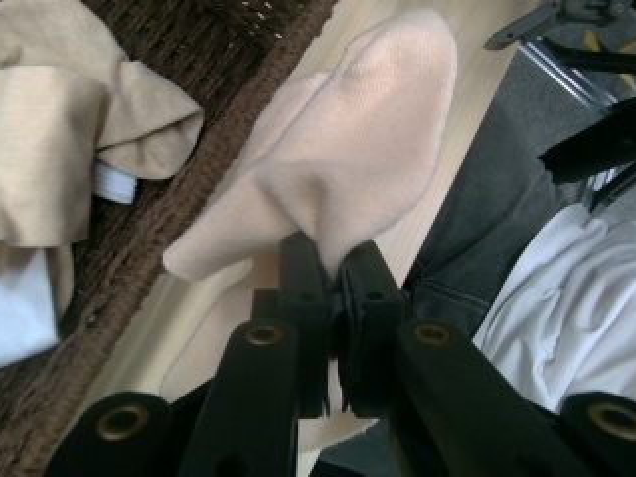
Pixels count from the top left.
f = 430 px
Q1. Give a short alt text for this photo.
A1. Robot gripper holding fabric beside a basket

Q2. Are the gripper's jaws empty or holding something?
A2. Holding something

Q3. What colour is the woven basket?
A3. Dark brown

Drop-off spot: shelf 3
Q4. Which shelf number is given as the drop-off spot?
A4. The drop-off spot is shelf 3.

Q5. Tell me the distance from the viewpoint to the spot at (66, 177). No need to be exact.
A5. 0.19 m

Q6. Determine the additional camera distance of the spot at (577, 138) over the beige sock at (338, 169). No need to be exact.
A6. 0.45 m

